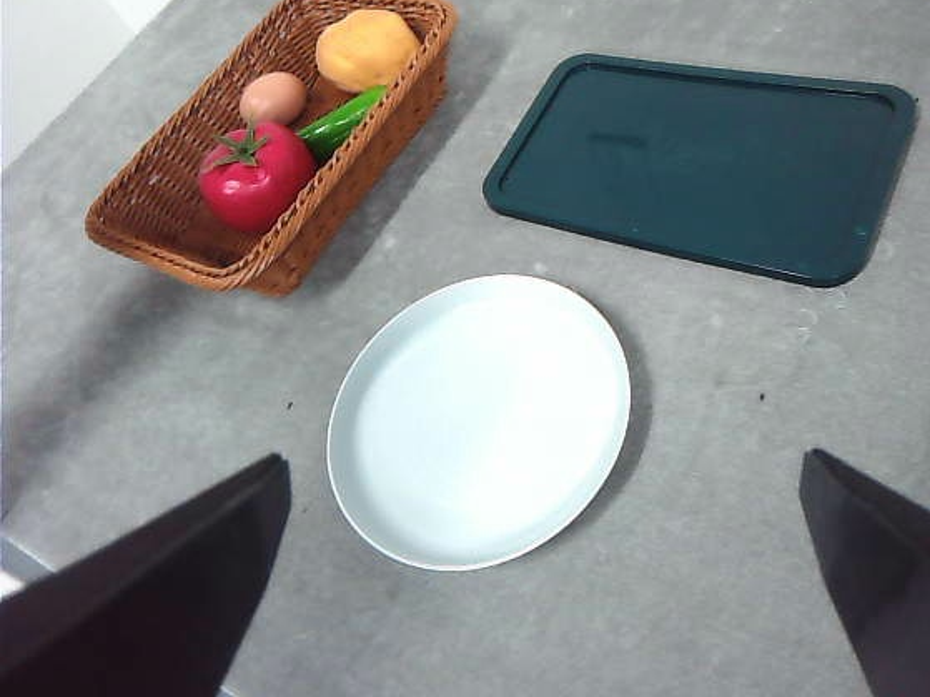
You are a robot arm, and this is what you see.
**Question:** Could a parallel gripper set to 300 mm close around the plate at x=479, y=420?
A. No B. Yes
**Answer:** B

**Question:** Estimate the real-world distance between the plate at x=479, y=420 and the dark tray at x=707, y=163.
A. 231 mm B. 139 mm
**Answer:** A

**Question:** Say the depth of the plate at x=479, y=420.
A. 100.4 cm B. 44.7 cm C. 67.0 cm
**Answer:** B

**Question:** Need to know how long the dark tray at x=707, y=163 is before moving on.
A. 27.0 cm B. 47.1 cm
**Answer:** A

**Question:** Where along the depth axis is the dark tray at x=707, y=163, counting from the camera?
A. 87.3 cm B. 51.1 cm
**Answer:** B

